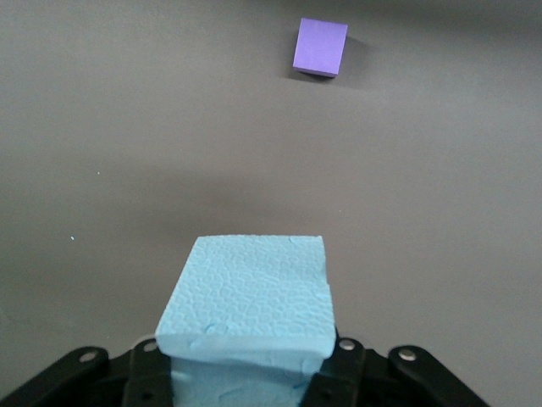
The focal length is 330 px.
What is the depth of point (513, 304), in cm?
54.5
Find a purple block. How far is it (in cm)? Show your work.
Pixel: (320, 38)
Endpoints: (296, 43), (342, 51)
Size in pixels = sqrt((342 - 296)^2 + (51 - 43)^2) = 47 px
True size: about 6.0 cm
Distance from the camera = focal length * true size / size in pixels = 330 * 6.0 / 47 = 42.1 cm
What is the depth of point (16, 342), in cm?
72.3
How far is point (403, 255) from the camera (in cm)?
54.8
